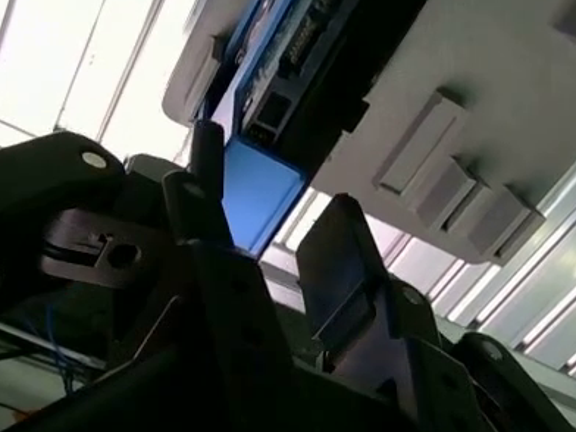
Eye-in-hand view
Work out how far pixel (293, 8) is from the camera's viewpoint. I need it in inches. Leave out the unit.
6.0
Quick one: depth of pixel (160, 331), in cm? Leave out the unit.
9.2
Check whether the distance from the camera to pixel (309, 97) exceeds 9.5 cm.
Yes
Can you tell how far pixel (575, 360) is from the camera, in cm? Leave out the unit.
40.4
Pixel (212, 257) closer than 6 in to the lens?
Yes
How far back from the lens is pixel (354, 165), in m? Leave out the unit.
0.310
